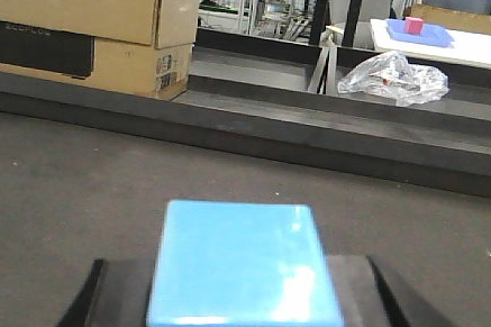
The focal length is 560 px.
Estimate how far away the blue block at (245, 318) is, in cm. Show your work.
Real size ≈ 2.9 cm
Edges: (147, 318), (342, 318)
Apparent size = 342 - 147 = 195 px
Distance = focal length × real size / apparent size = 560 × 2.9 / 195 = 8.3 cm
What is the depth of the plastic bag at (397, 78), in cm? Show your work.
Real size ≈ 25.6 cm
Edges: (354, 69), (449, 89)
Apparent size = √((449 - 354)² + (89 - 69)²) = 97 px
Distance = focal length × real size / apparent size = 560 × 25.6 / 97 = 147.8 cm
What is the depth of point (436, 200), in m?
0.860
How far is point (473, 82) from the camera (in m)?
1.712
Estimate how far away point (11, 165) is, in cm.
82.5
